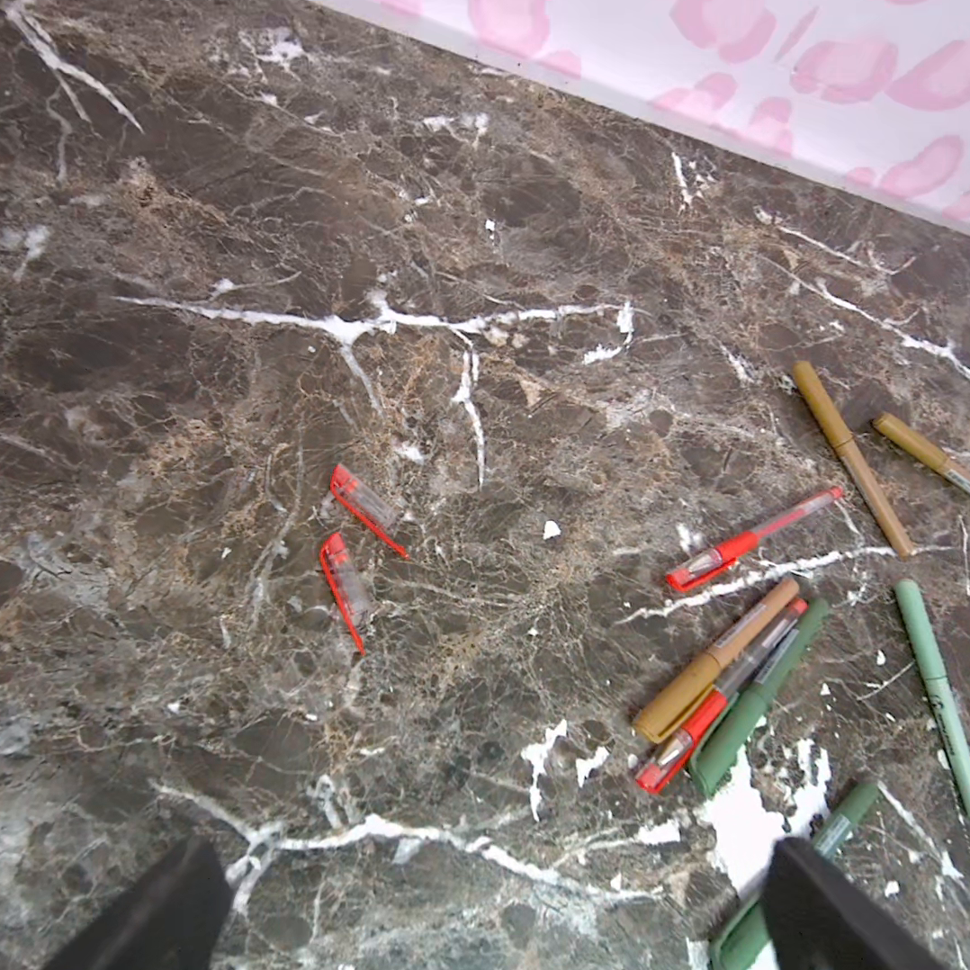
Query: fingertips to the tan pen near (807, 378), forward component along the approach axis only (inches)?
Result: 13.2 inches
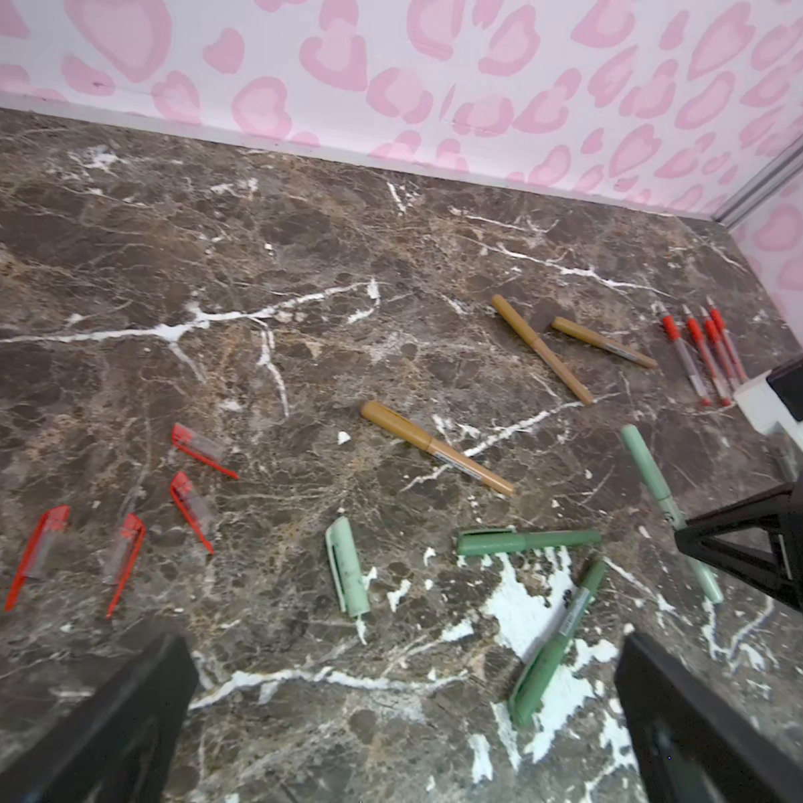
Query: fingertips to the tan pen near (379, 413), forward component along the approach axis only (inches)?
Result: 9.6 inches
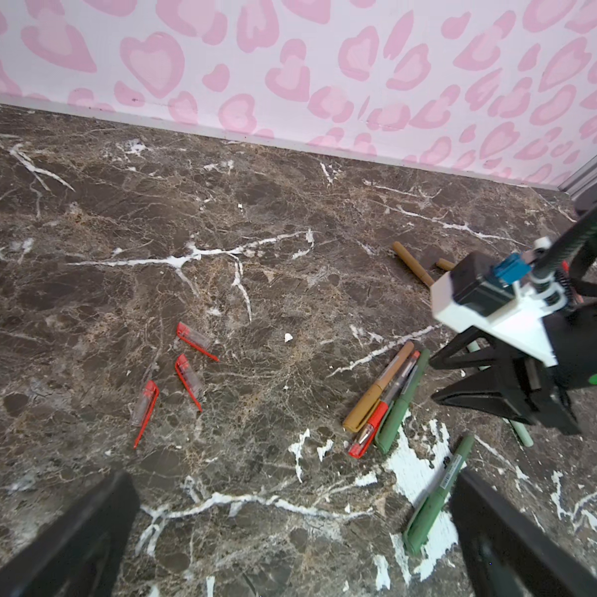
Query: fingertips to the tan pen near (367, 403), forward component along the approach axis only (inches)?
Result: 8.0 inches
